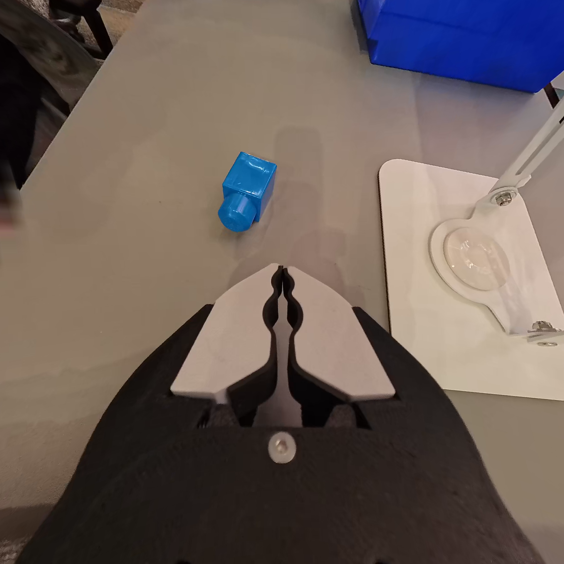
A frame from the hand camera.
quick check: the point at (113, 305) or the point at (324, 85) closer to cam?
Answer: the point at (113, 305)
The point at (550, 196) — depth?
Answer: 275 millimetres
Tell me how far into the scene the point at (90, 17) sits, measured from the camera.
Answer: 546 millimetres
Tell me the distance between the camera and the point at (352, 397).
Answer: 64 millimetres
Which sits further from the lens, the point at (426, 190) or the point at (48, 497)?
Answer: the point at (426, 190)
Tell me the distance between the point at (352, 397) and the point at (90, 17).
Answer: 925 millimetres
